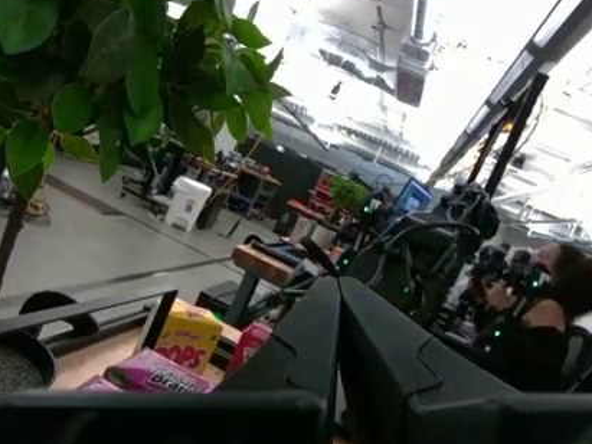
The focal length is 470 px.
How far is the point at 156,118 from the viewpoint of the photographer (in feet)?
0.825

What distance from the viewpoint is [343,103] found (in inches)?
197.69

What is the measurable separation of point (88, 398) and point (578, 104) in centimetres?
448.4

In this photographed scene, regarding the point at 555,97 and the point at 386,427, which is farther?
the point at 555,97

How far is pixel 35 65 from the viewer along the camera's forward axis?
221 millimetres

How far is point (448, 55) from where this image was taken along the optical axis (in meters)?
4.229

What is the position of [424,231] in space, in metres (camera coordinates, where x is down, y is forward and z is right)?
(0.011, 0.548, 0.151)

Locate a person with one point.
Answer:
(562,302)

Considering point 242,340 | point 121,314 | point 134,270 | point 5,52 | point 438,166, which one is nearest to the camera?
point 5,52

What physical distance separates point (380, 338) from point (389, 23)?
4788 millimetres

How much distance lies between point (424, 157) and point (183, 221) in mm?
2909

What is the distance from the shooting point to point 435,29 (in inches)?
154.10

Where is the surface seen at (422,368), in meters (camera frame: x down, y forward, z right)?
(0.020, 0.064, 0.018)

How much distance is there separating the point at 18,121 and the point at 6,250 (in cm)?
11.3

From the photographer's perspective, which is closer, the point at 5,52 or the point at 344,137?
the point at 5,52

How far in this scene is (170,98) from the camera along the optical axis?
0.910 feet

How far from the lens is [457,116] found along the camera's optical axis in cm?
472.7

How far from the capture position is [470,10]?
3546 mm
